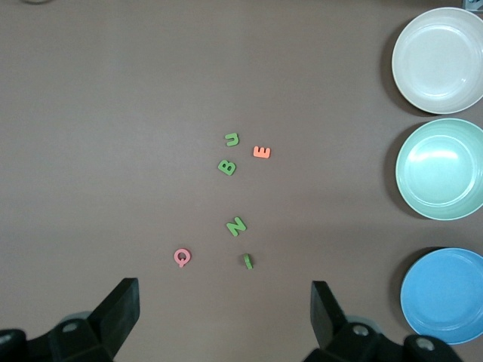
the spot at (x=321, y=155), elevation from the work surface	0.0 cm
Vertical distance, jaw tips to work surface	43.4 cm
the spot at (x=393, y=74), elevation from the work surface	2.0 cm
